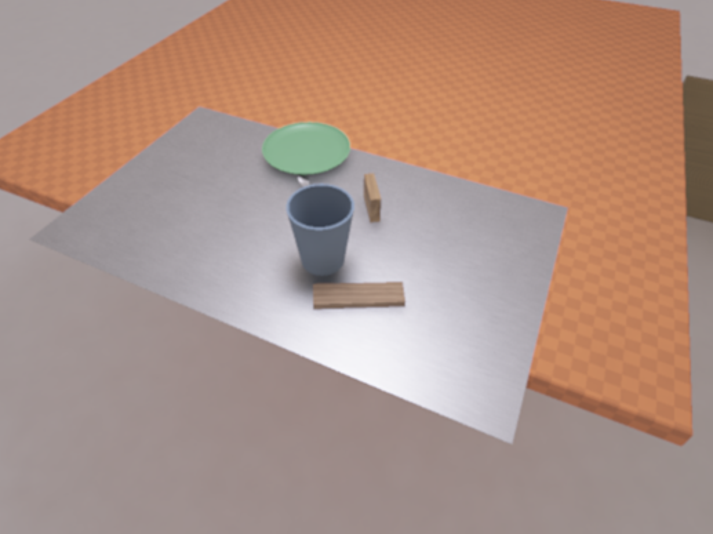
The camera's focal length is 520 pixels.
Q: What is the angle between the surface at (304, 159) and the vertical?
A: 90 degrees.
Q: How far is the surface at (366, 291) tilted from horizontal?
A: 0 degrees.
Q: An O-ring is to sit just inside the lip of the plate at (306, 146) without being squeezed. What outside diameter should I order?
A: 13.9 centimetres.
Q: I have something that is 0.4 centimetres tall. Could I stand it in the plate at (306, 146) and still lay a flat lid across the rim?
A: Yes.
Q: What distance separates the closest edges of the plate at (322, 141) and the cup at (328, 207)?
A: 13.8 centimetres.
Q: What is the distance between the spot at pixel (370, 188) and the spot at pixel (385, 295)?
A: 16.5 centimetres.
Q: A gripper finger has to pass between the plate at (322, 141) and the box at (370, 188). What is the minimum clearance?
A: 7.3 centimetres.
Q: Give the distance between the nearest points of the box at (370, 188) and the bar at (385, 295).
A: 11.6 centimetres.
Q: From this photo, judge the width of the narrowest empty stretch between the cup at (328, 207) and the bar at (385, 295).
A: 2.0 centimetres.
